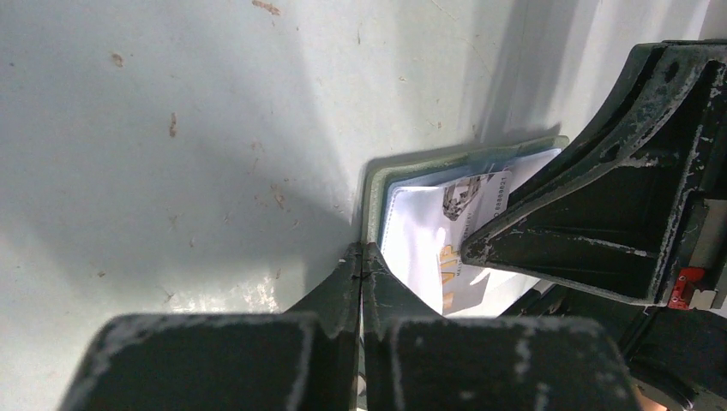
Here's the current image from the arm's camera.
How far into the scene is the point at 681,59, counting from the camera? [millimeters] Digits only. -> 125
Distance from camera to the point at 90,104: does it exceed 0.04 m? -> Yes.
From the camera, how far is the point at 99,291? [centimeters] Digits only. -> 9.4
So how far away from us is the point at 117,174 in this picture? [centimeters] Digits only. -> 8.6
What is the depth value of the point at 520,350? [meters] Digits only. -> 0.032
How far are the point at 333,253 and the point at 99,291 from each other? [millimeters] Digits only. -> 75
